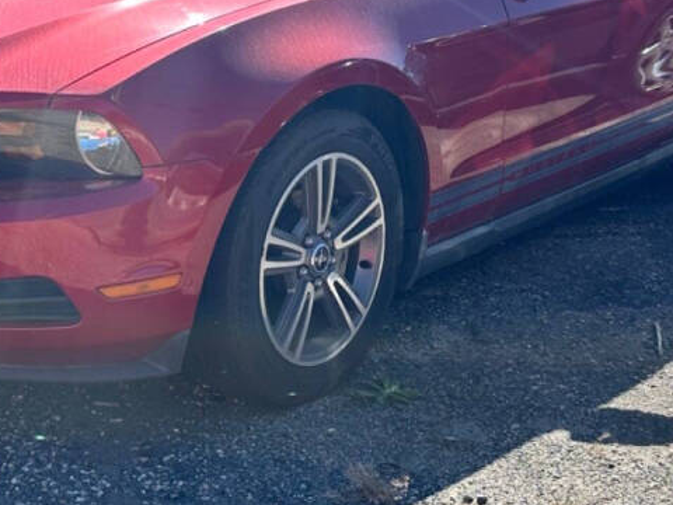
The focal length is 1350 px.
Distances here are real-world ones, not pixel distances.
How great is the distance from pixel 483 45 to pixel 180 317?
1.31m

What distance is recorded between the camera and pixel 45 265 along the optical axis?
2778 mm

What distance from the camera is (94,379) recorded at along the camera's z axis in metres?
2.95

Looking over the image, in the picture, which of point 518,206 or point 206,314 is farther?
point 518,206

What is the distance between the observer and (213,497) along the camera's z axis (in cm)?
291

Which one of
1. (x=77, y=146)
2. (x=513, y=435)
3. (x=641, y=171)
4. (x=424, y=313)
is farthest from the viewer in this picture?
(x=641, y=171)

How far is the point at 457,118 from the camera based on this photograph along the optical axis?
3704 millimetres

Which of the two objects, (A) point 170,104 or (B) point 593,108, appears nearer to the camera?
(A) point 170,104

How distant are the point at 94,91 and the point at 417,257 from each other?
1286 millimetres

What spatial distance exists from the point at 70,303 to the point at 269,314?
602mm

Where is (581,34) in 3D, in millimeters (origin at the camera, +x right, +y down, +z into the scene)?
(756, -678, 4265)

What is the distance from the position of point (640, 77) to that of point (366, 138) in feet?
5.39

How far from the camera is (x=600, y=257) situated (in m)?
4.88

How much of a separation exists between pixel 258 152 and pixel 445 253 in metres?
1.01

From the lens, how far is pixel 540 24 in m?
4.04

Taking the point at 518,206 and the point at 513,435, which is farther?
the point at 518,206

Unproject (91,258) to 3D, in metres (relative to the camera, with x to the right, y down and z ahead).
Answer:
(-0.51, 0.01, 2.79)

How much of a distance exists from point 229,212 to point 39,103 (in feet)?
1.74

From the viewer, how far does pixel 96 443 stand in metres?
3.12

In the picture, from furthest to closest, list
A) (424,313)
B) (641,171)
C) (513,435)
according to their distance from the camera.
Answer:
(641,171) → (424,313) → (513,435)

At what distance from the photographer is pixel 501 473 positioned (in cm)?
313

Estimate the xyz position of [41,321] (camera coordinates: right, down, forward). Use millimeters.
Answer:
(-630, 150, 2858)

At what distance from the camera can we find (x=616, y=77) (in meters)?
4.54
